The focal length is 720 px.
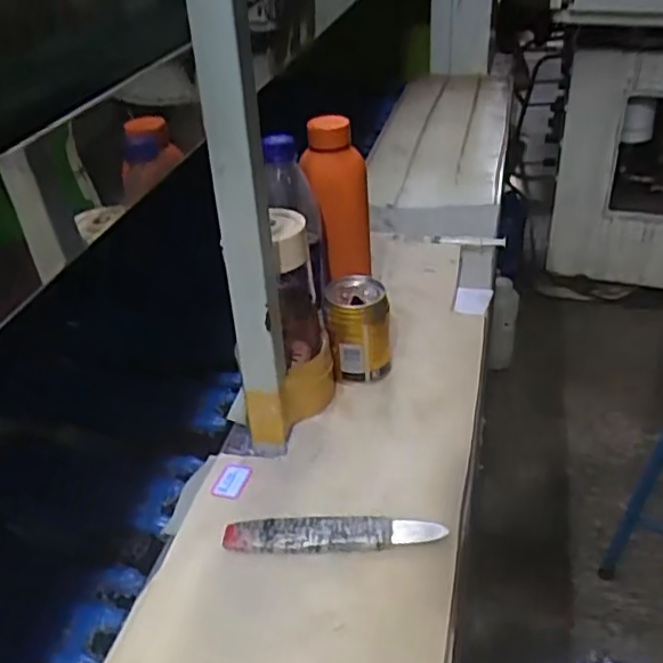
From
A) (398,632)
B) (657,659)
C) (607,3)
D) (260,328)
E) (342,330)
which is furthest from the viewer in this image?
(607,3)

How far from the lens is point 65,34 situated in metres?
0.547

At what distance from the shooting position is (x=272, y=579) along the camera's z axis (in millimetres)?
525

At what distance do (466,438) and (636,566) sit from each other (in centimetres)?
92.8

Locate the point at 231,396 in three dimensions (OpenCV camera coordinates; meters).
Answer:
(-0.111, 0.072, 0.805)

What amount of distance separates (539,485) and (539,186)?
1575mm

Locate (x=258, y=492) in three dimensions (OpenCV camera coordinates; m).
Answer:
(-0.059, 0.131, 0.592)

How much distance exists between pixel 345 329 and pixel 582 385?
137.6 centimetres

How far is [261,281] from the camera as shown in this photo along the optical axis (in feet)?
1.803

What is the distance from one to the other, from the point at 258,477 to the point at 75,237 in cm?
24.5

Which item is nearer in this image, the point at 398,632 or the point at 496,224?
the point at 398,632

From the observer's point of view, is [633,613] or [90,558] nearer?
[90,558]

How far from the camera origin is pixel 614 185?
194.5cm

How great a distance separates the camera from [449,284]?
2.823 feet

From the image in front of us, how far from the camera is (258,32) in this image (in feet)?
4.599

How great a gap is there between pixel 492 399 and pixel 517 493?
291 mm

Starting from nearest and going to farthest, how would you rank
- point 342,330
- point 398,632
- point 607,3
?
point 398,632 < point 342,330 < point 607,3

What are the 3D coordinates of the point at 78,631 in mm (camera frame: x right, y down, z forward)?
(-199, 236, 576)

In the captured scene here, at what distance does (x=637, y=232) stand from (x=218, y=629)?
175.2 centimetres

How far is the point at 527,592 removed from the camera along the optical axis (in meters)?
1.323

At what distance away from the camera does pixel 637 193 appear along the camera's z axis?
2002 millimetres

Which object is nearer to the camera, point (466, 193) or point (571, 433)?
point (466, 193)

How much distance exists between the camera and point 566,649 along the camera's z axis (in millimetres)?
1200
